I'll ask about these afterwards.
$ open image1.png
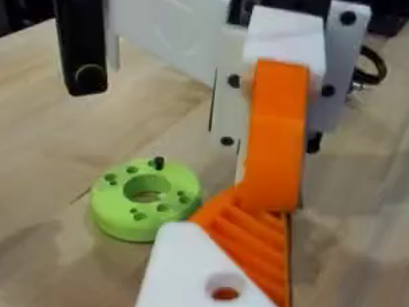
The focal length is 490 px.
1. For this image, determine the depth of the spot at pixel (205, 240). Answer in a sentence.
I'd estimate 6.6 inches.
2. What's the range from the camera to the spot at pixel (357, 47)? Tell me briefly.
Maybe 9.0 inches.
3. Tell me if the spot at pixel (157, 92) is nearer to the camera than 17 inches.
No.
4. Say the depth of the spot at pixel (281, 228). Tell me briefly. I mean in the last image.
6.4 inches, roughly.
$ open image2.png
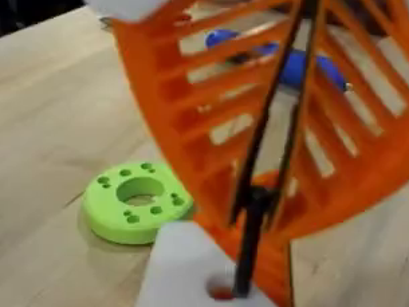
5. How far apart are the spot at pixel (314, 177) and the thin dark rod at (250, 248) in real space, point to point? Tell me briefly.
Roughly 1.3 inches in a straight line.
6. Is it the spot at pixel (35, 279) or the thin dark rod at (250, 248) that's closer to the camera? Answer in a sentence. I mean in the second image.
The thin dark rod at (250, 248) is closer.
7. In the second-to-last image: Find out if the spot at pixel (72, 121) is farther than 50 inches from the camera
No.
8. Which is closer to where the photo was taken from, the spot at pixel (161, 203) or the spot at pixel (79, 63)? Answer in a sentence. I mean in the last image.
The nearer one is the spot at pixel (161, 203).
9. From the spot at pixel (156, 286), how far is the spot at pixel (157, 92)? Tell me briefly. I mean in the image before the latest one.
roughly 18.6 inches
